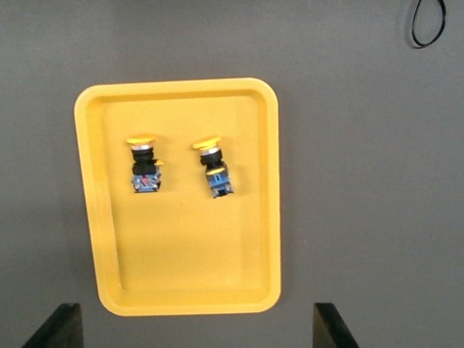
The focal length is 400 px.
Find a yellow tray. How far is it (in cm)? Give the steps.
Pixel: (177, 250)
Edge pixels: (175, 81), (182, 313)
Apparent size = √((182 - 175)² + (313 - 81)²) = 232 px
Real size ≈ 33.1 cm
Distance = focal length · real size / apparent size = 400 · 33.1 / 232 = 57.1 cm
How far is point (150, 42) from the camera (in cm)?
52.1
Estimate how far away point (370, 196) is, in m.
0.56
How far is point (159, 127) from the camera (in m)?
0.55
